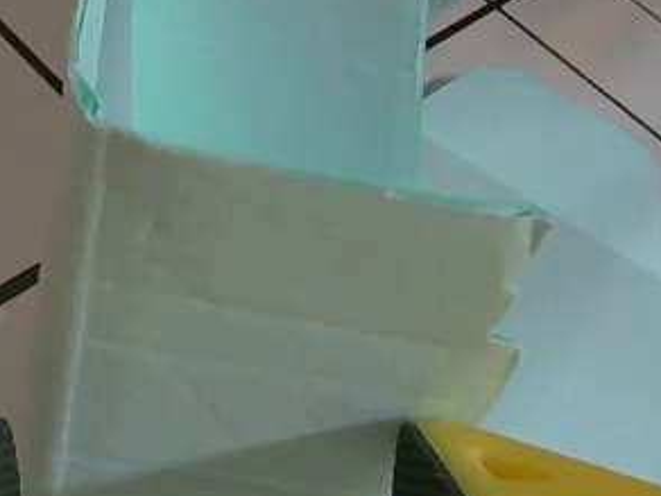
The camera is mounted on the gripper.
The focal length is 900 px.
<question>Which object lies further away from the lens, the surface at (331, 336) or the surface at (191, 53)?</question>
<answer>The surface at (191, 53).</answer>
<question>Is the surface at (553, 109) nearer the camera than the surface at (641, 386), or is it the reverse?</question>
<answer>The surface at (641, 386).</answer>
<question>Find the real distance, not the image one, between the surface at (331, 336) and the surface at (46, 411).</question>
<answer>3.0 cm.</answer>
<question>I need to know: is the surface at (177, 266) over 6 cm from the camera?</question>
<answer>Yes.</answer>
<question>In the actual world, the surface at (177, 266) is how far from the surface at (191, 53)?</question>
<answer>3.7 cm.</answer>
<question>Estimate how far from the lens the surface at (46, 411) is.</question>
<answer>8.9 cm.</answer>
